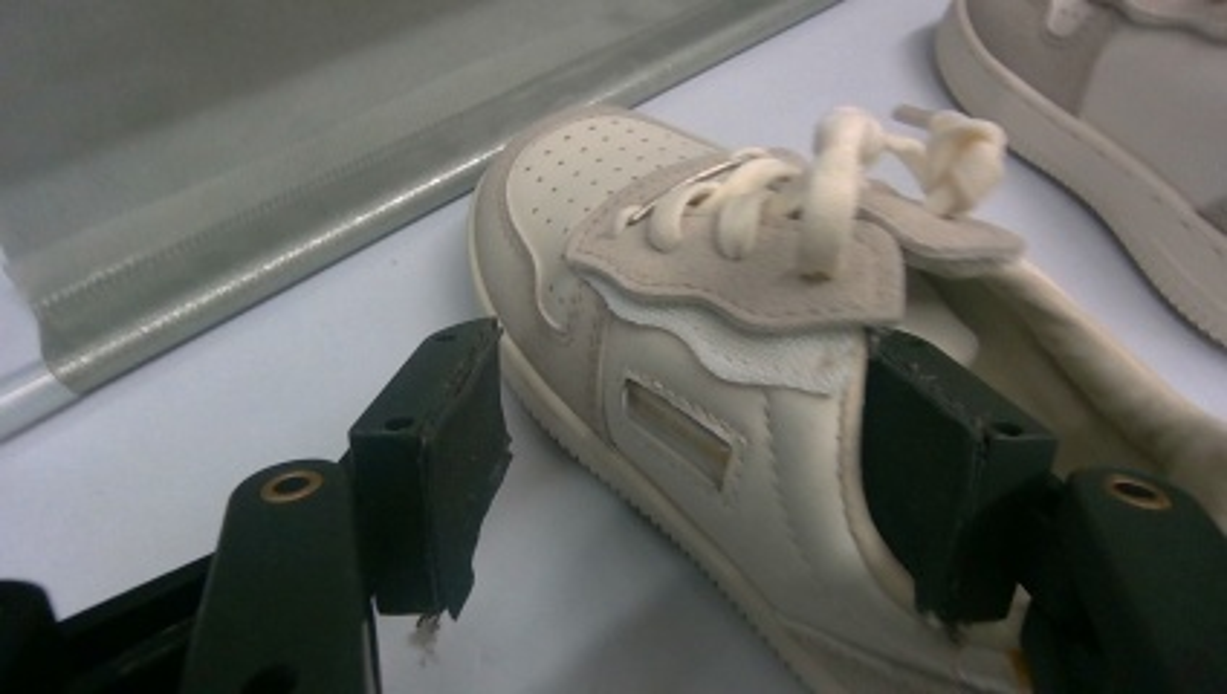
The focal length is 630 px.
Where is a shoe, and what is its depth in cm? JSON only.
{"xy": [701, 273], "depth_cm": 9.9}
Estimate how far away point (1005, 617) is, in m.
0.068
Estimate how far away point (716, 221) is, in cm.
10.3
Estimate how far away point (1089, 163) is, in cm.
19.1
